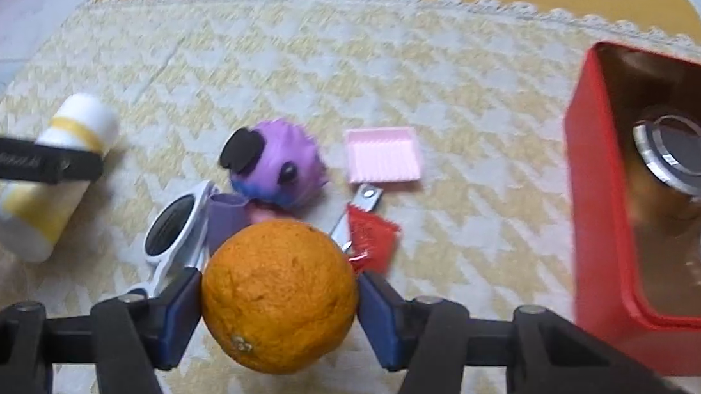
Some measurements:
Determine the physical width of the purple toy @ (272,162). Answer in millimeters. Leave out the unit.
49
To pick up the orange, how wide is it across (millimeters)? Leave out the unit.
44
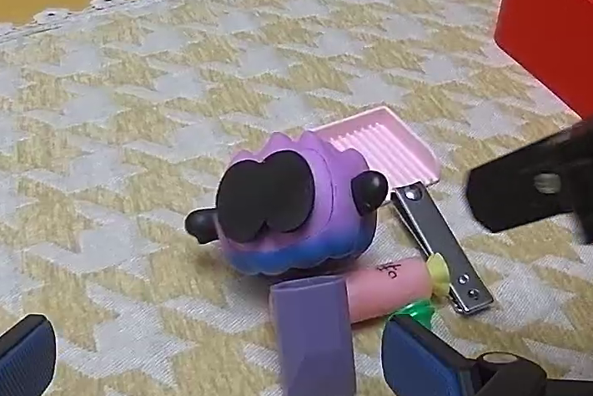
Determine the physical width of the purple toy creature. Answer in millimeters. Leave out the unit.
48
